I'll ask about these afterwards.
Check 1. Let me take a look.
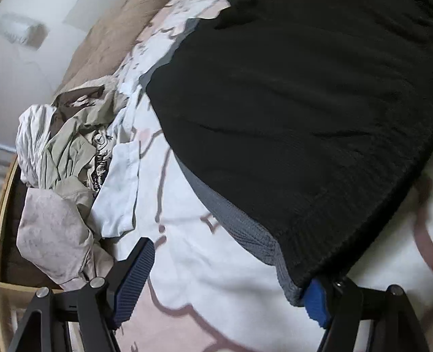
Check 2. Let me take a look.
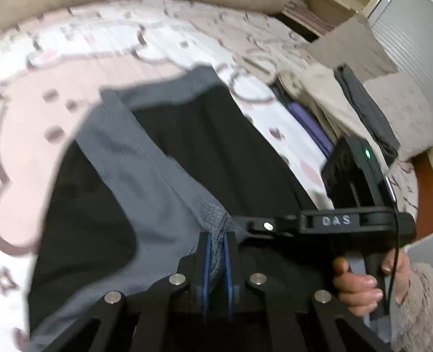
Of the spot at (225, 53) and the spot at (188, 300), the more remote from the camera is the spot at (225, 53).
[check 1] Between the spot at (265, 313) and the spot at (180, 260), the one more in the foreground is the spot at (265, 313).
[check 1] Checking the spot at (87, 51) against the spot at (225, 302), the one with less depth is the spot at (225, 302).
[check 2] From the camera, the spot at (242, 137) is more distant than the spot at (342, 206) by 0.081 m.
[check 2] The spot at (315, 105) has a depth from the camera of 0.324 m.
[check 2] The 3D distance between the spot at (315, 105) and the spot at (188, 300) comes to 0.362 m.
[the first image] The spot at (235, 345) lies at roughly 0.110 m from the camera.
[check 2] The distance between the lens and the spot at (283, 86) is 0.362 m.
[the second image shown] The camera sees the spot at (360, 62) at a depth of 0.700 m.
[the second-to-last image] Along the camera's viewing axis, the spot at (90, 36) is 0.713 m out.
